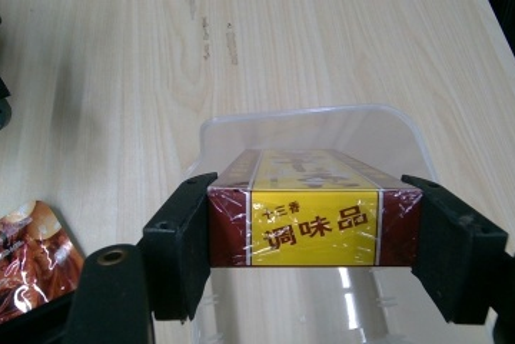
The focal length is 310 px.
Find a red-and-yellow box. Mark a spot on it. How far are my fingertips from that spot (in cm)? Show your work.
Where the fingertips would meet: at (302, 190), depth ≈ 11.2 cm
Red-and-yellow box: at (309, 209), depth ≈ 8.1 cm
Ahead = object depth - fingertip depth = 8.1 - 11.2 = -3.1 cm
Right of the fingertips ≈ 0.0 cm
Down from the fingertips ≈ 0.3 cm
Distance = √(ahead² + right² + down²) = √((-3.1)² + 0.0² + 0.3²) = 3.1 cm
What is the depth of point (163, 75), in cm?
27.7
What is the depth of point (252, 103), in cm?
28.0
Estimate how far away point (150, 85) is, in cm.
27.1
